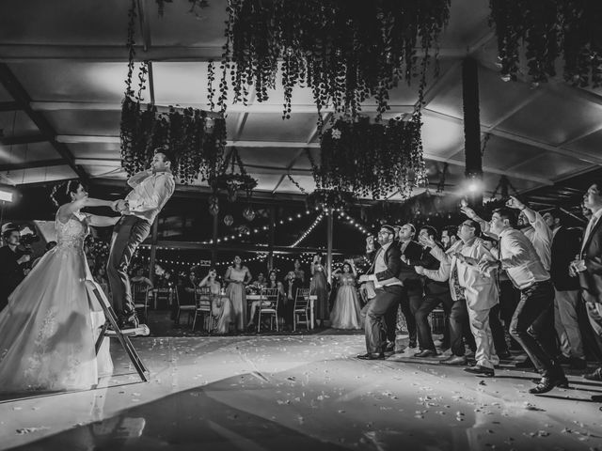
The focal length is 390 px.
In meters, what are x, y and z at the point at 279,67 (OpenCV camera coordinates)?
(-0.35, -2.60, 6.34)

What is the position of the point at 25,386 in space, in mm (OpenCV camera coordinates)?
(-1895, 1111, 2666)

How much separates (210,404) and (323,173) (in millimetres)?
6353

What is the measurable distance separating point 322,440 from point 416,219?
37.6 feet

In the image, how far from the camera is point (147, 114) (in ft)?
22.0

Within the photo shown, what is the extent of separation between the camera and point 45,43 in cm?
534

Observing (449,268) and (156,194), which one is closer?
(156,194)

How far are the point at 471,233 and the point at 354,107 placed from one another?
1955 millimetres

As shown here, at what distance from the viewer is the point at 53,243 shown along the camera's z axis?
18.5ft

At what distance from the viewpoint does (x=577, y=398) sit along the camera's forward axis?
8.87 feet

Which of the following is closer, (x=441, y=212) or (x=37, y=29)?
(x=37, y=29)

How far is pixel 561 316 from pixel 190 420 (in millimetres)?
4176

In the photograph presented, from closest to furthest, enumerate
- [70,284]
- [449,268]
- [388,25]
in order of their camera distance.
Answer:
[70,284] < [388,25] < [449,268]

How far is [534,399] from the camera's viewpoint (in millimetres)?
2691

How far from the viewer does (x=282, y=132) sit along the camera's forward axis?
28.7 ft

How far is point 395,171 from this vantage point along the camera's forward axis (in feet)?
25.9

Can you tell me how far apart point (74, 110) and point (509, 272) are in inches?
308

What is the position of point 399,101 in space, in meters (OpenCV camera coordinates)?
(1.92, -2.41, 7.55)

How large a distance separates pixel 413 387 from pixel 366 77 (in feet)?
9.98

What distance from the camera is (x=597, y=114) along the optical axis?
7.07 meters

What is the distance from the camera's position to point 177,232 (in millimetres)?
13453

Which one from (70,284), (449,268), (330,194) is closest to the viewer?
(70,284)

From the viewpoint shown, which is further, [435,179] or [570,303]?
[435,179]
